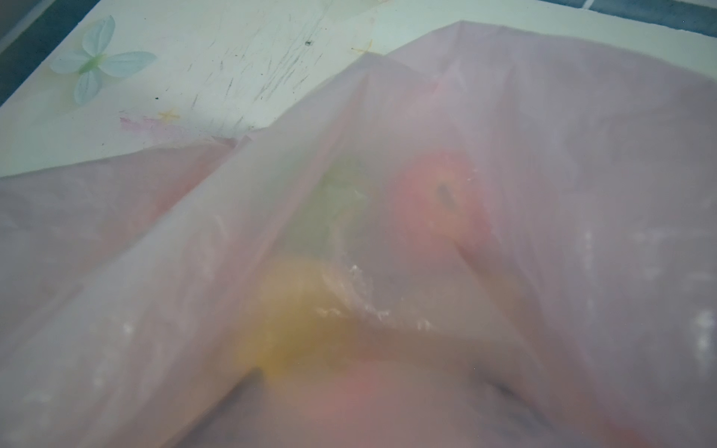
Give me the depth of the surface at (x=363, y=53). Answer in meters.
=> 0.250 meters.
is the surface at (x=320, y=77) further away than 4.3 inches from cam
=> Yes.
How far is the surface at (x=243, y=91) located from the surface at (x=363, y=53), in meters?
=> 0.123 meters.
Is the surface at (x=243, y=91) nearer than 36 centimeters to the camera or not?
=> Yes.
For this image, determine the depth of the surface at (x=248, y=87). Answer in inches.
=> 9.7 inches.
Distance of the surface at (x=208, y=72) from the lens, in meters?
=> 0.255 meters.
